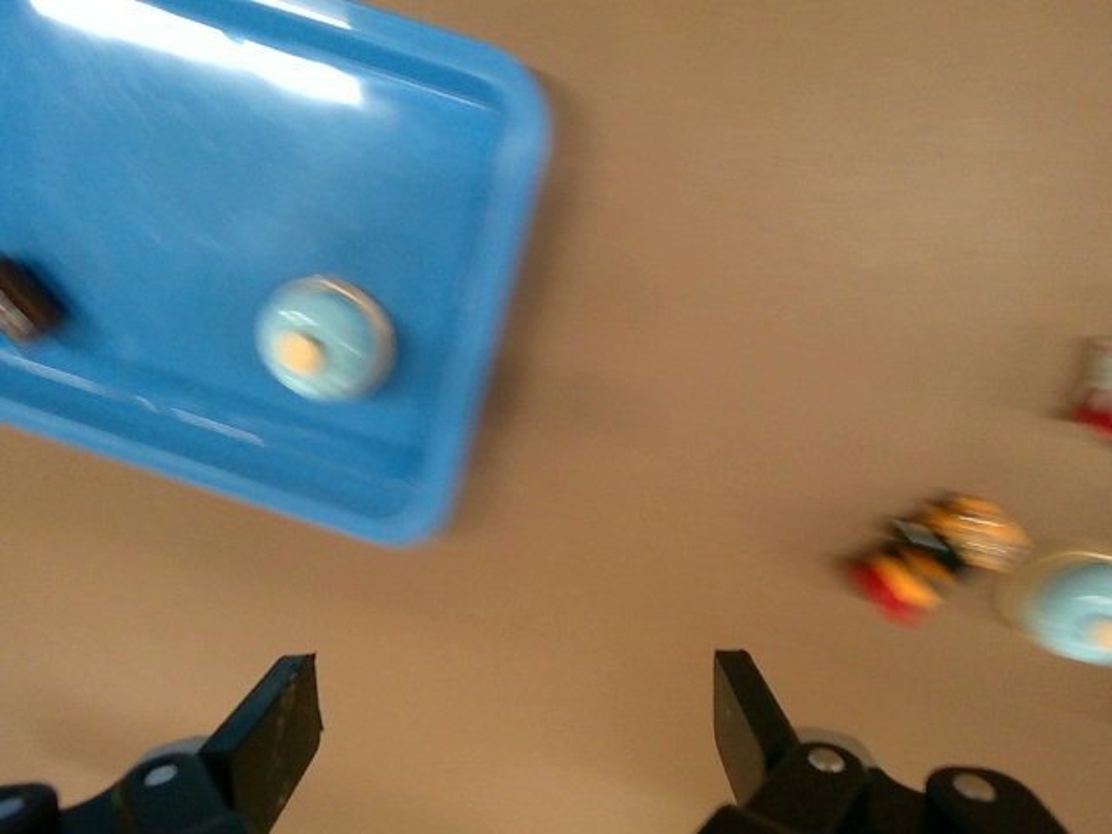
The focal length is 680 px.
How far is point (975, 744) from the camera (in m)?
0.42
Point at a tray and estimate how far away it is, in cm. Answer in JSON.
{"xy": [504, 191], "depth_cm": 31.3}
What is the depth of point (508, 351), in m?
0.37
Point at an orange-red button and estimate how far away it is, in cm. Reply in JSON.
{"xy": [932, 555], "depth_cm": 35.4}
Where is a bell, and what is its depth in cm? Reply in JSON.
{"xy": [325, 337], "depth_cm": 33.9}
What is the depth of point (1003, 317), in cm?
33.7
